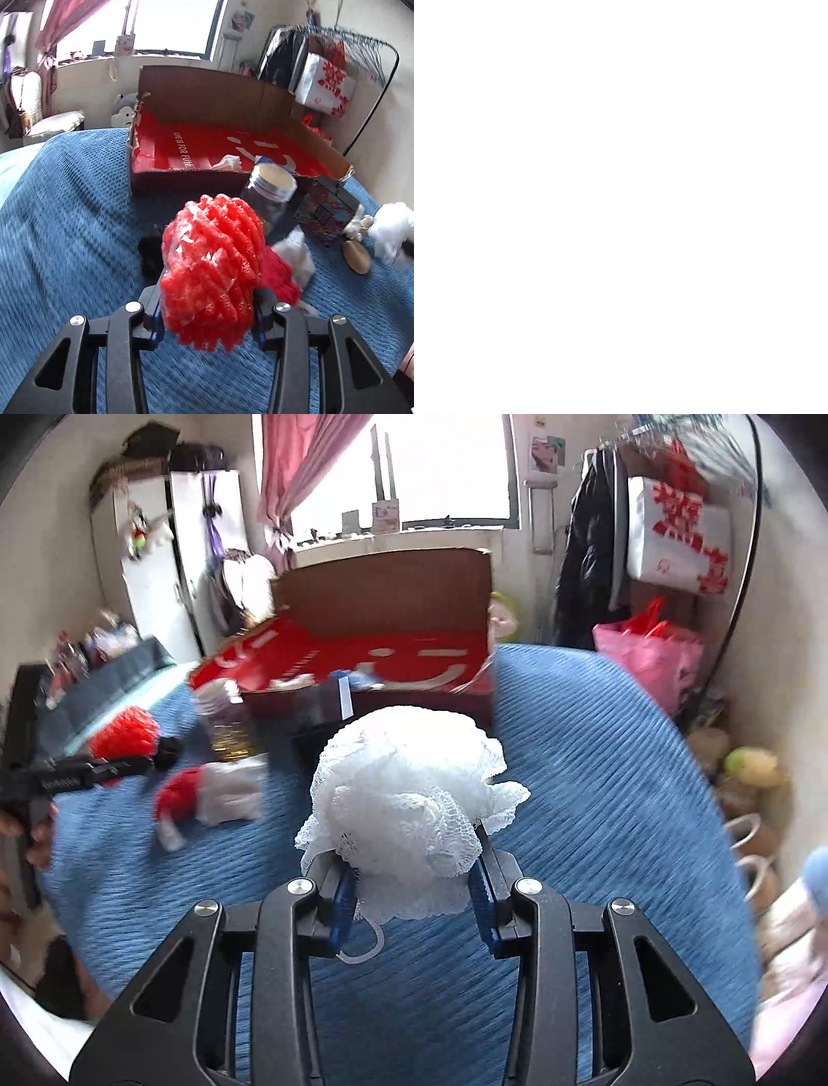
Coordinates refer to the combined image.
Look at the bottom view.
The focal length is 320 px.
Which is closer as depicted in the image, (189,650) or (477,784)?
(477,784)

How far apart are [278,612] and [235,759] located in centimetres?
33.4

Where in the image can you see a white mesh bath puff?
(409, 797)

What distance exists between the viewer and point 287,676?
0.414m

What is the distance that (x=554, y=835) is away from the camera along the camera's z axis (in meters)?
0.185

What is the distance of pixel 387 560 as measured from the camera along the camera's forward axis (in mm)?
425

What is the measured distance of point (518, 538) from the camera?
1.450 m

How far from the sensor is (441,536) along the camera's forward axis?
1.577 meters

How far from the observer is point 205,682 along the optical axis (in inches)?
13.68

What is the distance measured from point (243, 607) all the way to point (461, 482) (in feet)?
5.049

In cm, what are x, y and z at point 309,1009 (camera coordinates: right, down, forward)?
(-2.0, 4.9, 4.4)

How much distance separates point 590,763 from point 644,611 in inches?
34.84

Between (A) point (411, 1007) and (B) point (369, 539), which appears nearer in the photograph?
(A) point (411, 1007)

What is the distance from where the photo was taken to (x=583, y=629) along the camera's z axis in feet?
3.066

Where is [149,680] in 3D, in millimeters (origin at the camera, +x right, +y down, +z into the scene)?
(-646, -165, 568)

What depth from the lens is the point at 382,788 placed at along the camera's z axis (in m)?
0.088

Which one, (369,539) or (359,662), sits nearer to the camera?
(359,662)

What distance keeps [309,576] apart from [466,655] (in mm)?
302
